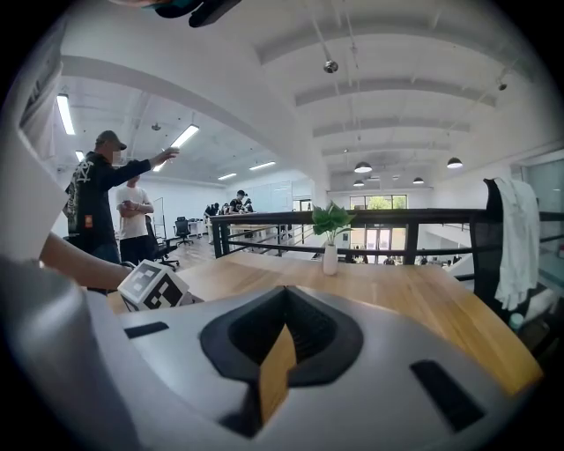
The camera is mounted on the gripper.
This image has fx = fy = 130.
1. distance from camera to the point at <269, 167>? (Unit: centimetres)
That's 540cm.
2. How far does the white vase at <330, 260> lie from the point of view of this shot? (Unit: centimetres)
It's 51cm away.
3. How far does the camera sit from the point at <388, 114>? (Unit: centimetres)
I'd say 247cm.
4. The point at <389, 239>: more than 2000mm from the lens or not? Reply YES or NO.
YES
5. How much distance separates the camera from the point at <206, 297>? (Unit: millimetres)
The point at <206, 297> sits about 375mm away.
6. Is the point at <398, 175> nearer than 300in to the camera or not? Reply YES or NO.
YES
